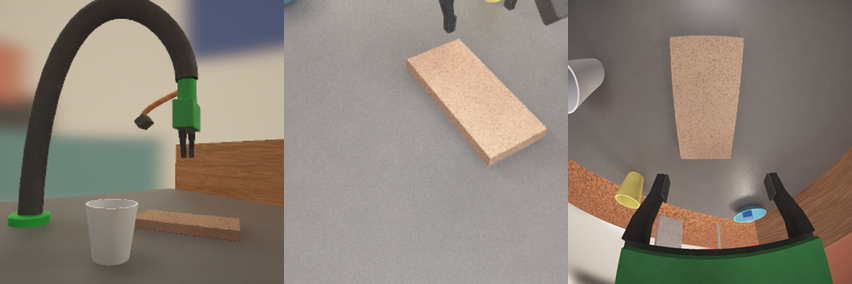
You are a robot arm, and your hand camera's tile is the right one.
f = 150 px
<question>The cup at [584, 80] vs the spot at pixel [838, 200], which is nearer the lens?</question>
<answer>the cup at [584, 80]</answer>
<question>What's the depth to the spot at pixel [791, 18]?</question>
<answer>5.8in</answer>
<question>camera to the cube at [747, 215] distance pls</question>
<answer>17.9in</answer>
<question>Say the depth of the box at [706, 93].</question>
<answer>8.2in</answer>
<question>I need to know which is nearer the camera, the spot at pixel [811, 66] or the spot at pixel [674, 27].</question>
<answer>the spot at pixel [674, 27]</answer>
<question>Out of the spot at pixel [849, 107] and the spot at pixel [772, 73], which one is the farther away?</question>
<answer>the spot at pixel [849, 107]</answer>
